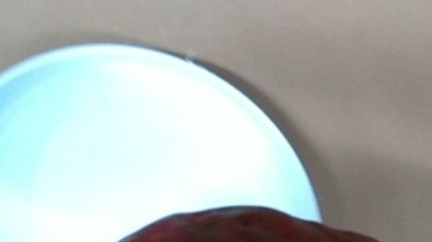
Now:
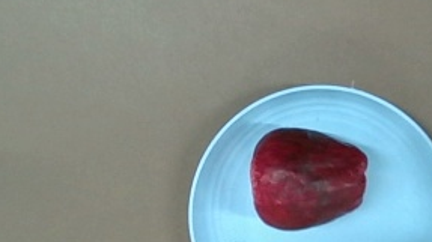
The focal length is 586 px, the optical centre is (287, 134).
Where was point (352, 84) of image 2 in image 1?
[207, 52]
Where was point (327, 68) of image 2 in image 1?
[171, 20]
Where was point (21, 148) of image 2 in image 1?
out of view
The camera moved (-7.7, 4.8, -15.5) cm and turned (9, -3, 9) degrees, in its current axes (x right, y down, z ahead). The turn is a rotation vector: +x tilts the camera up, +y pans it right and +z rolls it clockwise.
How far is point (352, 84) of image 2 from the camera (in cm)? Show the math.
In image 1: (207, 52)
Lens distortion: small
With the camera's turn undone = (207, 52) rotated by (-9, 3, -9) degrees = (234, 155)
Parallax in x = 234 - 352 = -118 px
Pixels from centre = 234 - 287 = -53 px
Depth = (focal length * move right - pixels from centre * move ahead) / parallax = (586 * (-7.7) - (-53) * (-15.5)) / (-118) = (-4512.2 - 821.5) / (-118) = -5333.7 / (-118) = 45.2 cm
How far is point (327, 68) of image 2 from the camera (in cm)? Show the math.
In image 1: (171, 20)
Lens distortion: small
With the camera's turn undone = (171, 20) rotated by (-9, 3, -9) degrees = (195, 130)
Parallax in x = 195 - 327 = -132 px
Pixels from centre = 195 - 287 = -92 px
Depth = (focal length * move right - pixels from centre * move ahead) / parallax = (586 * (-7.7) - (-92) * (-15.5)) / (-132) = (-4512.2 - 1426) / (-132) = -5938.2 / (-132) = 45.0 cm
